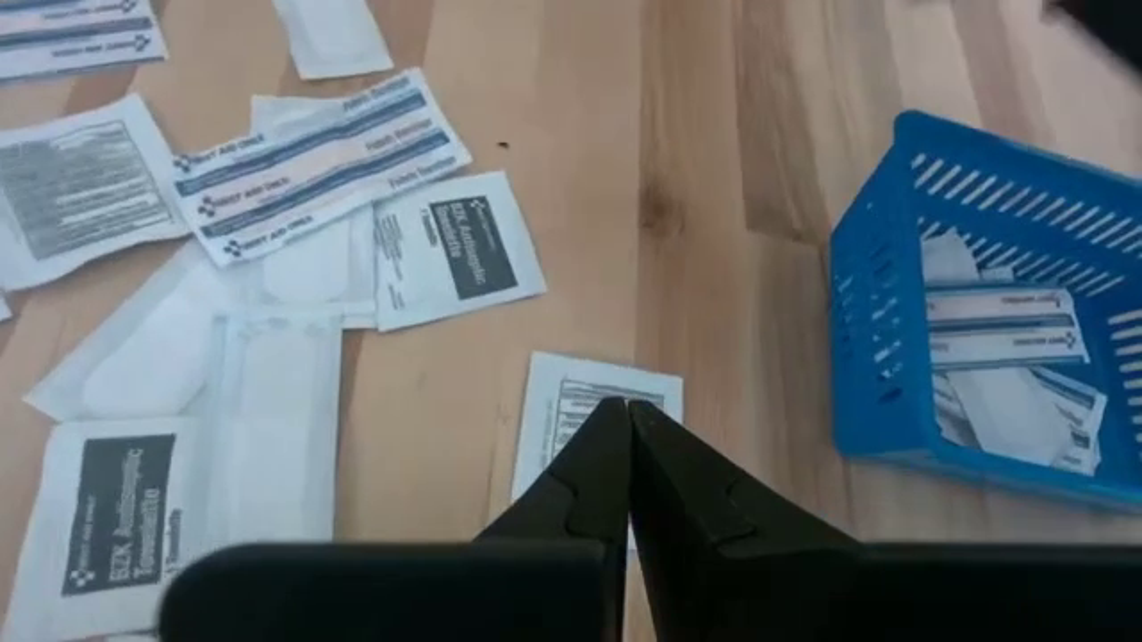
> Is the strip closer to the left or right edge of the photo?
left
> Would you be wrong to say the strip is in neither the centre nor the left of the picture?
yes
